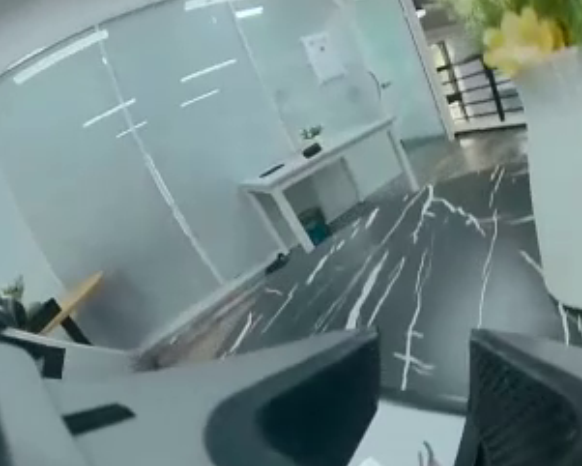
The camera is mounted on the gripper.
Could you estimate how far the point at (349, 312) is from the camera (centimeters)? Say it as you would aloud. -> forty-two centimetres
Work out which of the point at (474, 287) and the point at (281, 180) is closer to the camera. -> the point at (474, 287)
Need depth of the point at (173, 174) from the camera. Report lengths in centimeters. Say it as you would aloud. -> two hundred fifty-two centimetres
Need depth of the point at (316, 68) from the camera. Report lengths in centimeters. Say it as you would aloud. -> two hundred sixty-seven centimetres
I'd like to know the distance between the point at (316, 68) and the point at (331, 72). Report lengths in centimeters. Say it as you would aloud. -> seventeen centimetres
